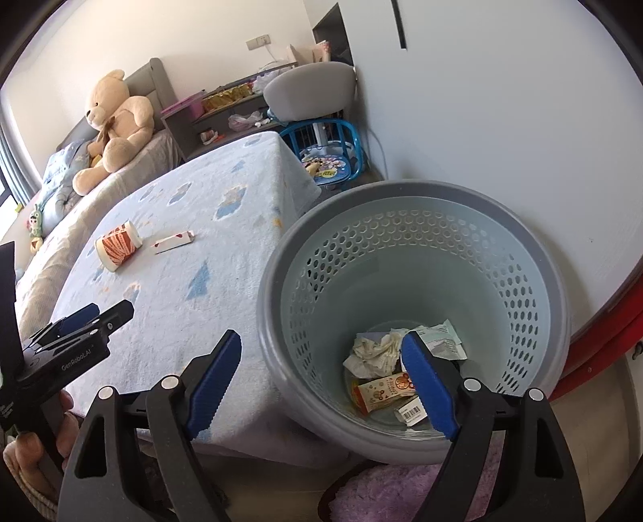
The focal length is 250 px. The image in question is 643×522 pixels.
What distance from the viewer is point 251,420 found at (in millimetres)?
155

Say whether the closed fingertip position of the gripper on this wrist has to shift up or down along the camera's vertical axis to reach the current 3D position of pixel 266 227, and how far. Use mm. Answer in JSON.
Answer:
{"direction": "up", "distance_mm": 87}

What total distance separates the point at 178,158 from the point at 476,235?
175.2cm

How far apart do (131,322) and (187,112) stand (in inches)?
61.62

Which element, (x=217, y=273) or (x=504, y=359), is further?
(x=217, y=273)

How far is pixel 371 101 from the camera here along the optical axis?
28.03 inches

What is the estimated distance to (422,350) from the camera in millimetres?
94

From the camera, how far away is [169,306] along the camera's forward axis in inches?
9.73

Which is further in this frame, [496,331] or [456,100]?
[456,100]

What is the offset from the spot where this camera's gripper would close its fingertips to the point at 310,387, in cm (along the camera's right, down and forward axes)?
(-0.9, 3.8, 1.3)

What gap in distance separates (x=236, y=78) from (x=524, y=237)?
6.593 feet

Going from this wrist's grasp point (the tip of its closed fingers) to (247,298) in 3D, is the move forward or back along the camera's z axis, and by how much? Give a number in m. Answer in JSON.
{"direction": "forward", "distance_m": 0.099}

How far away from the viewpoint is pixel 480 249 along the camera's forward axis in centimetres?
24.2

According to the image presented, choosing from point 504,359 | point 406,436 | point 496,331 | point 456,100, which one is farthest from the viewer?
point 456,100

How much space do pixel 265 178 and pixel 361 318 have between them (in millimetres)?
275

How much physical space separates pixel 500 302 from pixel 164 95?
217.1 centimetres

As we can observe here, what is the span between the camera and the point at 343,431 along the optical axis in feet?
0.370

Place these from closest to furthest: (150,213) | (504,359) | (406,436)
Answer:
(406,436)
(504,359)
(150,213)

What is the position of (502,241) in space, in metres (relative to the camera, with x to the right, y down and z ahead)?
(0.189, -0.029, 0.208)

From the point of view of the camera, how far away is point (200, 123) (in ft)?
4.249

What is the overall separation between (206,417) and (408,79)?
2.055 ft

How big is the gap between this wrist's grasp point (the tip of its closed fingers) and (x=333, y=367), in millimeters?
236

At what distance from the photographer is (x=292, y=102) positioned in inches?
30.45

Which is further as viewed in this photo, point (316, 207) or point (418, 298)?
point (418, 298)

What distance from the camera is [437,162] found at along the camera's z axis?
1.473ft

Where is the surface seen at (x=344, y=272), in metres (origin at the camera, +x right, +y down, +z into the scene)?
(0.028, 0.004, 0.302)

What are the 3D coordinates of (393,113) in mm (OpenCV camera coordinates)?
(202, -441, 576)
